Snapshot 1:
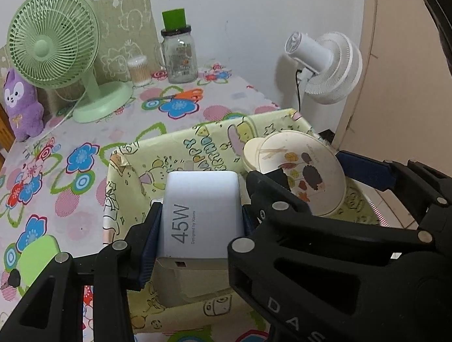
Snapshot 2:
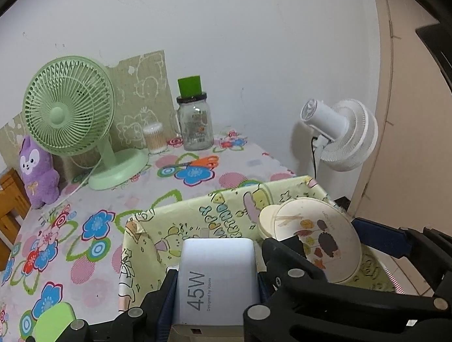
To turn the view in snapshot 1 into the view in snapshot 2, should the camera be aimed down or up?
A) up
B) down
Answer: A
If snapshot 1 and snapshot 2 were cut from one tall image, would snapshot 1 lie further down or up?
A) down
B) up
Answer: A
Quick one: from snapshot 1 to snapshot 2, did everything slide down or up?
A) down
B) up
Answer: A
